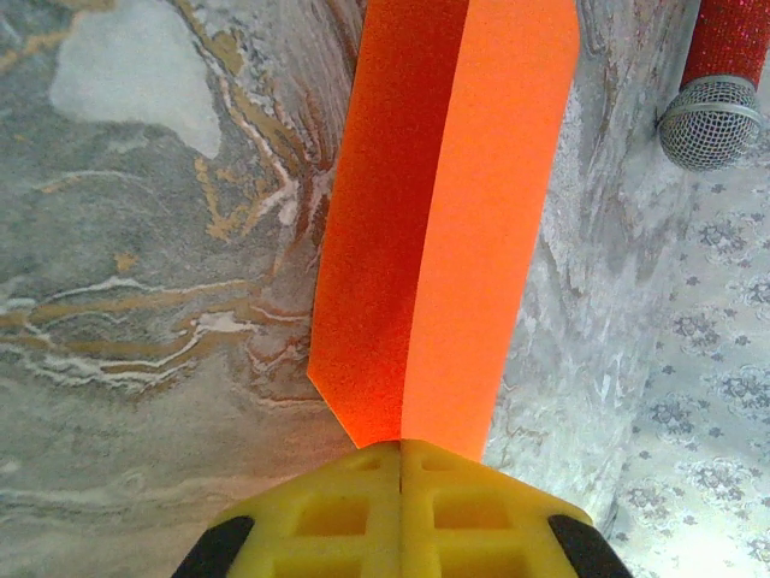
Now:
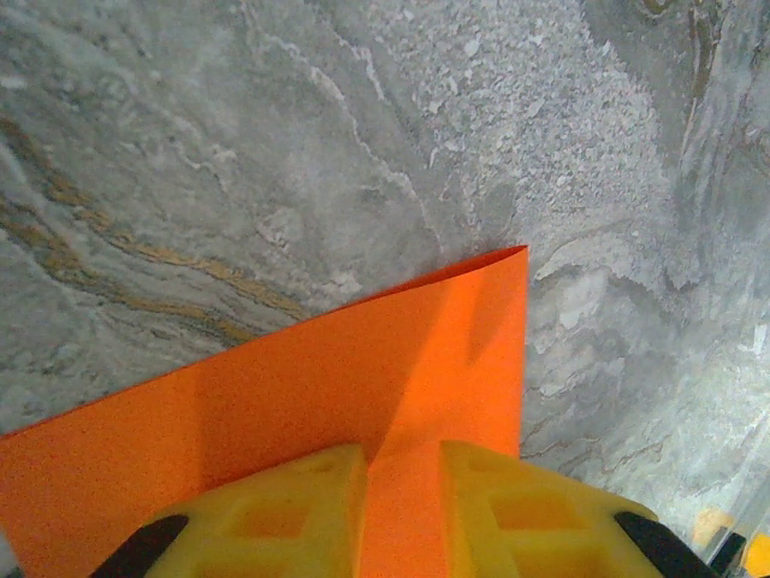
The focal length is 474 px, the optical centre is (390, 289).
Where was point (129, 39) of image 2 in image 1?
out of view
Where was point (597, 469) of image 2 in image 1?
[504, 423]
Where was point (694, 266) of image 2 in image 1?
[582, 276]
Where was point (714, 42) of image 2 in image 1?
[612, 104]
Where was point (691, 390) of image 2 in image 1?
[565, 398]
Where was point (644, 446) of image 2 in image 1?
[533, 428]
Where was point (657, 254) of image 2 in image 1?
[566, 243]
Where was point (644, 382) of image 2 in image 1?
[542, 359]
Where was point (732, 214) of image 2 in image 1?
[605, 252]
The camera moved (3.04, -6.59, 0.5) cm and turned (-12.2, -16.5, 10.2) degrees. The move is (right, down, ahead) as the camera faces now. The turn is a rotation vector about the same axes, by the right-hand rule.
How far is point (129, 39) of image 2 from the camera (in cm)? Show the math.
Same point in image 1: out of view, so can't triangulate
Estimated depth ~ 5.3 cm
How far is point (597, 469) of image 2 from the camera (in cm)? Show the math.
Same point in image 1: (504, 423)
Lens distortion: small
Without the rotation = (504, 423) rotated by (12.2, 16.5, -10.2) degrees = (673, 292)
Shift in y = 292 - 469 = -177 px
Pixels from centre = 292 - 289 = 3 px
Depth = (focal length * move down - pixels from centre * move ahead) / shift = (474 * (-6.59) - 3 * 0.5) / (-177) = (-3123.66 - 1.5) / (-177) = -3125.16 / (-177) = 17.7 cm
